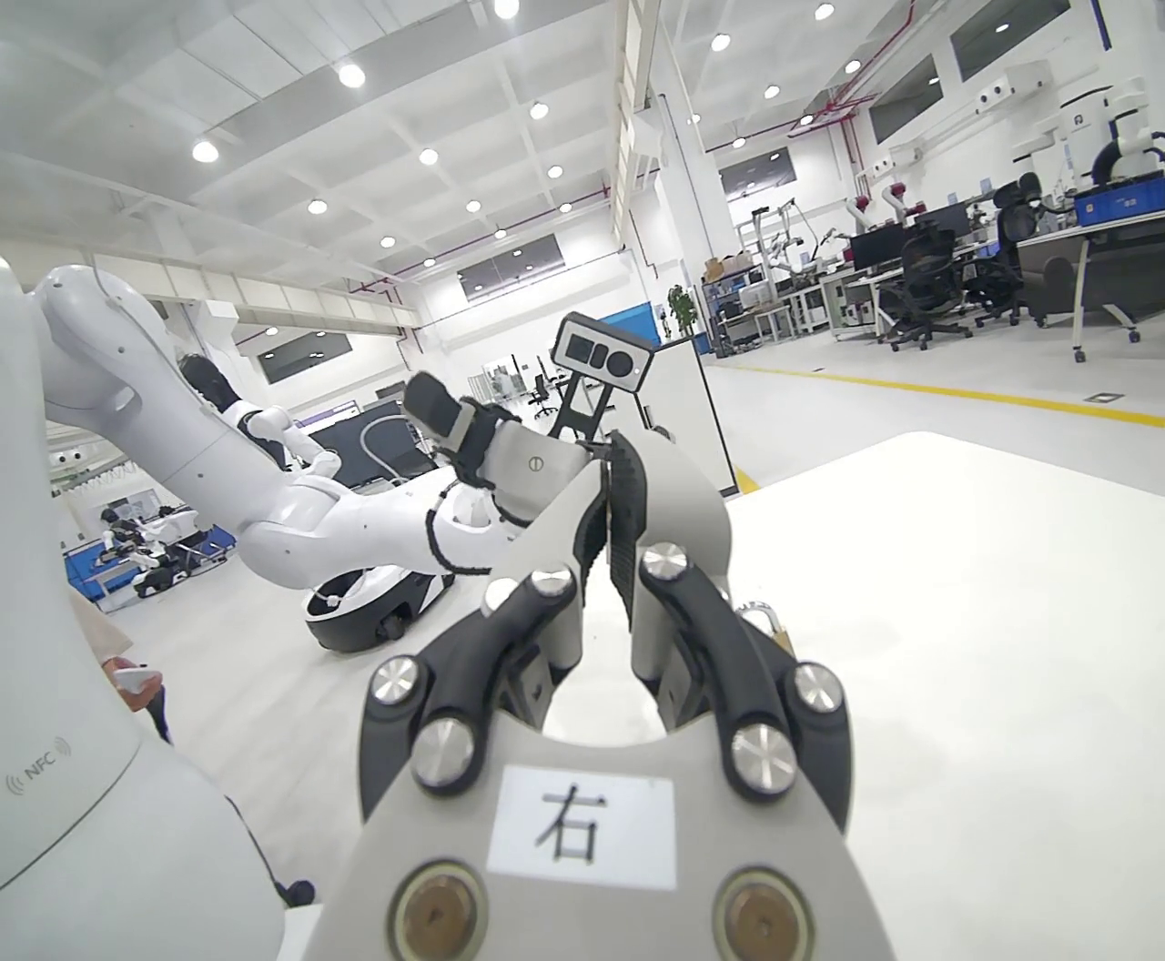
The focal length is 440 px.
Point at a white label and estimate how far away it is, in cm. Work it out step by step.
Position in the image: (560, 825)
Edges: (495, 819), (675, 836)
Size in the image = sqrt((675 - 495)^2 + (836 - 819)^2) = 181 px
Physical size ≈ 2.5 cm
Depth = focal length * physical size / size in the image = 440 * 2.5 / 181 = 6.1 cm
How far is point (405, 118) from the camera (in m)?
4.156
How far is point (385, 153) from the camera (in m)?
4.472
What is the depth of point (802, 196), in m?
6.418
